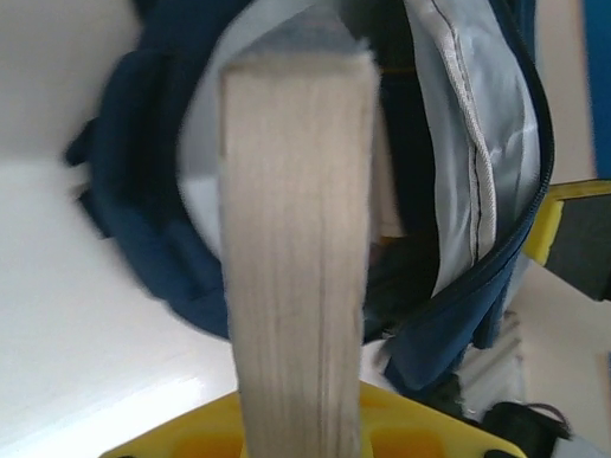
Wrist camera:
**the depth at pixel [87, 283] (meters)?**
0.28 meters

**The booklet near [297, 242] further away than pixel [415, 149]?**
No

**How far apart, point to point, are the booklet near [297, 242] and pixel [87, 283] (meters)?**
0.27 meters

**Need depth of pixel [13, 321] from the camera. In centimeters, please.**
26 centimeters

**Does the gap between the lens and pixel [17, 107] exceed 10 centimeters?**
Yes

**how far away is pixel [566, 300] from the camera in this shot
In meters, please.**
0.69 meters

